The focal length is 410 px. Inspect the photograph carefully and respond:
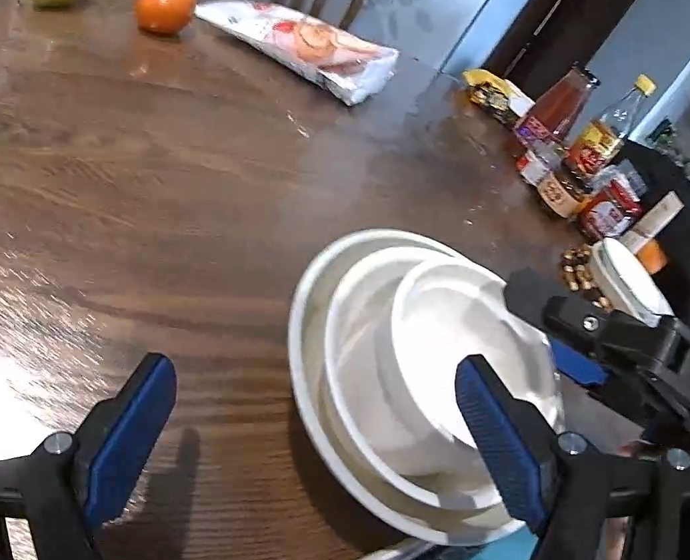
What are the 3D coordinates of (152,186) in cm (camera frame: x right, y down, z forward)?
(-11.0, -5.2, 21.1)

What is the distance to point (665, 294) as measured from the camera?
0.559m

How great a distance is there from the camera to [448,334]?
16.9 centimetres

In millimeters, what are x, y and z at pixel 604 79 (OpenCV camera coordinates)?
(1878, -1371, 2219)

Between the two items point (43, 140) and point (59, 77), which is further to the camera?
point (59, 77)

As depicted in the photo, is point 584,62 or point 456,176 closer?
point 456,176

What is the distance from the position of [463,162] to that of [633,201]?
0.946 ft

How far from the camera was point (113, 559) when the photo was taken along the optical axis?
10.2 centimetres

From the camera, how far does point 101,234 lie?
177mm

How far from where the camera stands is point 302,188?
10.82 inches

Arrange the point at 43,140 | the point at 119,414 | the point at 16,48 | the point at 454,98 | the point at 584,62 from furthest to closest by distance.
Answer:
the point at 584,62
the point at 454,98
the point at 16,48
the point at 43,140
the point at 119,414

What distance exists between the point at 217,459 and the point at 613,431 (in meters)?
0.332

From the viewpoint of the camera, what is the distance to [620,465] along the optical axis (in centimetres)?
6.9

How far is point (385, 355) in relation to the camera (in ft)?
0.426

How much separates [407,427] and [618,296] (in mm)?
342

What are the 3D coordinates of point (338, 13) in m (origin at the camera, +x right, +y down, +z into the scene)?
(-0.011, -0.929, 1.213)

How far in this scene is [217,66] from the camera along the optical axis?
12.85 inches

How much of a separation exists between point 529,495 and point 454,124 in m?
0.531

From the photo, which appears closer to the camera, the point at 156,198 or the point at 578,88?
the point at 156,198

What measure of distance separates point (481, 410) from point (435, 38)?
67.20 inches

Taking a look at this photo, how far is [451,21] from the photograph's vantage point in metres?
1.370

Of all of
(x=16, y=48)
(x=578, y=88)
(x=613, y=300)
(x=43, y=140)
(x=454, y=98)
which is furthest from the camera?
(x=454, y=98)

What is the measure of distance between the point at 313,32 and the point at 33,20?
0.288 meters
